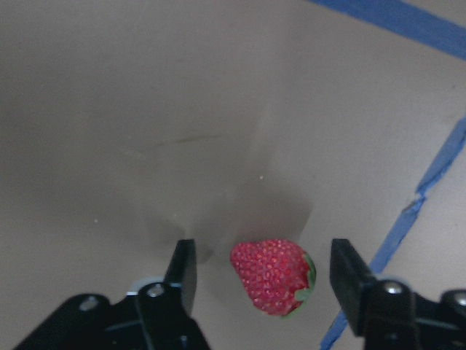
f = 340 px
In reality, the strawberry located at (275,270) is 3 cm wide.
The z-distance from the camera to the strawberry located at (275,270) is 14 cm.
